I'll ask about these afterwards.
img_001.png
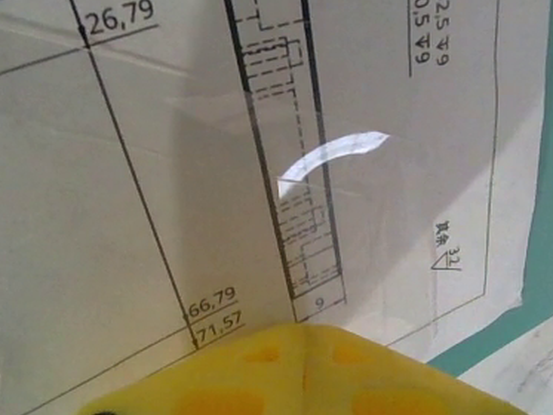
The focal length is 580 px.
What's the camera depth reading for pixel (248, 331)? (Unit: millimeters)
89 mm
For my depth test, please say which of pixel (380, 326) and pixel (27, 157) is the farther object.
Pixel (380, 326)
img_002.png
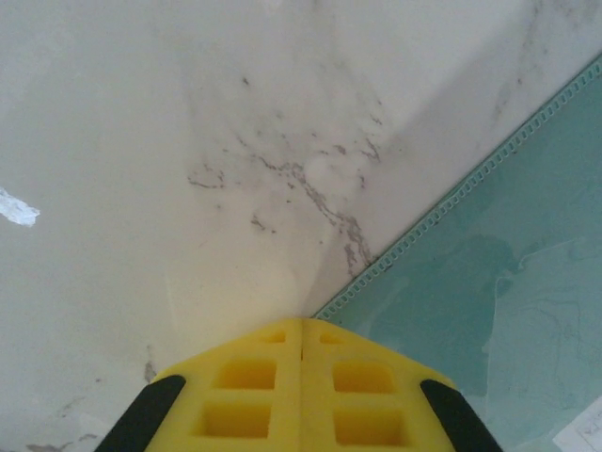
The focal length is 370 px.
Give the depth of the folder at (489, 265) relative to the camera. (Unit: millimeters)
101 mm
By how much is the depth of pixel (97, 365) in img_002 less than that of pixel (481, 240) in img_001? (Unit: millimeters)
30 mm
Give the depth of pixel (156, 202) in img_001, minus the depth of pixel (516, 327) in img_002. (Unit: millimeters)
-44 mm
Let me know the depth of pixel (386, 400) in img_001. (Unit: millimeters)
72 mm
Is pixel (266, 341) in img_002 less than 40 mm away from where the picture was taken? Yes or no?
No
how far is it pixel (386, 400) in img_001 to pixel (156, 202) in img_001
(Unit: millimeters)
37 mm
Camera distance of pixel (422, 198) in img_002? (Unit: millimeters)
86 mm
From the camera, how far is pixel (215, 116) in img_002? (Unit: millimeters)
65 mm
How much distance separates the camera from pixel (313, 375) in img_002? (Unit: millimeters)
65 mm
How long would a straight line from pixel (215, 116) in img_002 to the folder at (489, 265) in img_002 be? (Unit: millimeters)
82 mm
